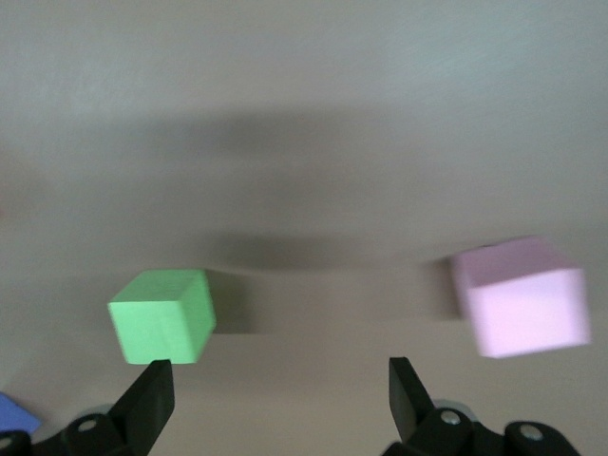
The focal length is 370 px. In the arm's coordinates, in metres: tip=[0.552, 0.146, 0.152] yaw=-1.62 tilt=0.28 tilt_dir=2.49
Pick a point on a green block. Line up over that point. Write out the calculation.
Green block: at (163, 315)
Where the gripper would land: (321, 236)
Gap right in the image ≈ -0.117 m
Gap up in the image ≈ -0.048 m
Image right, in the arm's axes = (cos(yaw), sin(yaw)) = (cos(-1.62), sin(-1.62)) = (-0.049, -0.999)
Image up, in the arm's axes = (-sin(yaw), cos(yaw)) = (0.999, -0.049)
Move = gap right × image right + gap up × image up = -0.117 × (-0.049, -0.999) + (-0.048) × (0.999, -0.049) = (-0.042, 0.119) m
Target = tip + move = (0.552, 0.146) + (-0.042, 0.119) = (0.510, 0.265) m
Length of the move = √((-0.042)² + 0.119²) = 0.126 m
Lined up before the move (within 0.02 m)? 0.126 ≥ 0.02, so no
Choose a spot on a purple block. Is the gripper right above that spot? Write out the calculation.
Purple block: at (520, 289)
Where the gripper would land: (321, 236)
Gap right in the image ≈ 0.141 m
Gap up in the image ≈ -0.012 m
Image right, in the arm's axes = (cos(yaw), sin(yaw)) = (cos(-1.62), sin(-1.62)) = (-0.049, -0.999)
Image up, in the arm's axes = (-sin(yaw), cos(yaw)) = (0.999, -0.049)
Move = gap right × image right + gap up × image up = 0.141 × (-0.049, -0.999) + (-0.012) × (0.999, -0.049) = (-0.019, -0.140) m
Target = tip + move = (0.552, 0.146) + (-0.019, -0.140) = (0.533, 0.006) m
Length of the move = √((-0.019)² + (-0.140)²) = 0.141 m
Lined up (within 0.02 m)? 0.141 ≥ 0.02, so no
